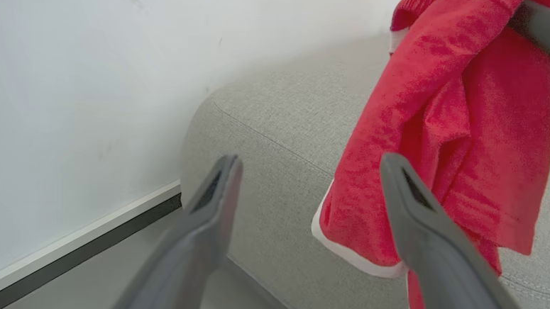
the surface at (117, 96) distance from viewpoint: 543 mm.
shallower of the surface at (333, 115) and the surface at (495, 234): The surface at (495, 234).
the surface at (50, 263) depth (from camera): 584 mm.
the surface at (127, 251)/the surface at (33, 243) closer to camera: The surface at (33, 243).
distance the surface at (495, 234) to the surface at (127, 251): 658 mm.
sensor-to-surface at (211, 45) distance: 633 mm.
point-to-point distance the surface at (117, 96)–the surface at (33, 243): 258 mm.
